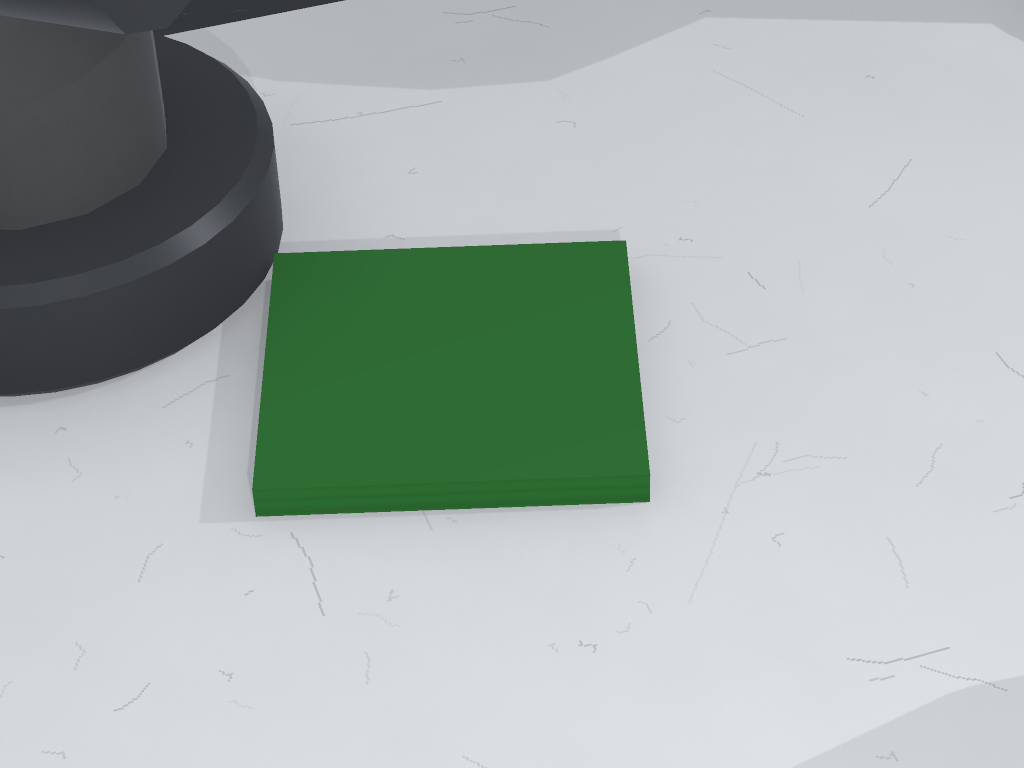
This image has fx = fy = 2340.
the tile seen at (450,380) observed depth	58 cm
camera depth of the surface at (645,434)	57 cm
the surface at (53,17) ↔ the tile seen at (450,380) distance	13 cm
